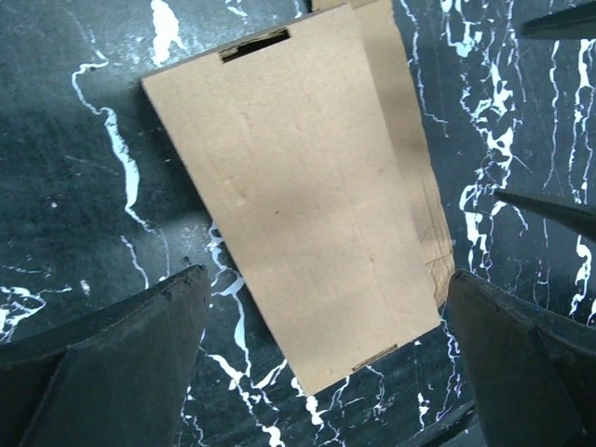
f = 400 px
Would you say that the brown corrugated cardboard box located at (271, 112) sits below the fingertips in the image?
no
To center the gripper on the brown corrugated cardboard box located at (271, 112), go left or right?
left
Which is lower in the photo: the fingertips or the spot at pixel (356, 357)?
the spot at pixel (356, 357)
